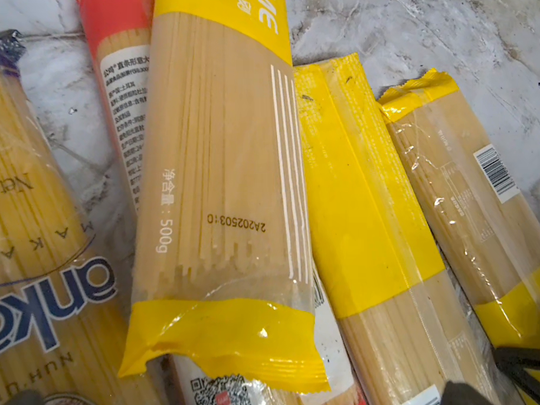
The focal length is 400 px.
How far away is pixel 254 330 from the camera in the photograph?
0.156m

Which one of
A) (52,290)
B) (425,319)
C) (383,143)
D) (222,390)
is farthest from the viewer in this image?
(383,143)

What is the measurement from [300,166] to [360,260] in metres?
0.064

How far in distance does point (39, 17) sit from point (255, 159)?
0.145 meters

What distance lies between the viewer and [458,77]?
36.2 centimetres

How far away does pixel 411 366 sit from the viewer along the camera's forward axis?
222 mm

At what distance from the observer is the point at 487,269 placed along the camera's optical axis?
0.278m

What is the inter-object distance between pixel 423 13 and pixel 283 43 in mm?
204

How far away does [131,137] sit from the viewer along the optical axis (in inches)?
7.37

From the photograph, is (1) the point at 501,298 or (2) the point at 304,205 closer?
(2) the point at 304,205

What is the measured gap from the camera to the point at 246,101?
190 mm

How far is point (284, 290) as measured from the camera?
0.166m

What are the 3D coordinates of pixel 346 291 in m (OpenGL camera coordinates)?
(0.041, -0.045, -0.224)

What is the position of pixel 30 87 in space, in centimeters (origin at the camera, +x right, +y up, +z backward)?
(-12.3, 5.5, -19.6)

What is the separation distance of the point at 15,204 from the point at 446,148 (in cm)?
26.7

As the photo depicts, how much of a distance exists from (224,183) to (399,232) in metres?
0.124

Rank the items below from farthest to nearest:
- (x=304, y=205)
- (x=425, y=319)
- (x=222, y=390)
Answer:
(x=425, y=319) → (x=304, y=205) → (x=222, y=390)

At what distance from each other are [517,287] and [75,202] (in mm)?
281

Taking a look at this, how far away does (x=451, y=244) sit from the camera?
0.926 feet

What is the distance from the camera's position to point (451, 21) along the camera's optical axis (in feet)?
1.262

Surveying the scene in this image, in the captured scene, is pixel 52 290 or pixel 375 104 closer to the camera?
pixel 52 290

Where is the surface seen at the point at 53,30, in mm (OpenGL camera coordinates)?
(-120, 88, -209)

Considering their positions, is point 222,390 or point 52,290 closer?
point 52,290
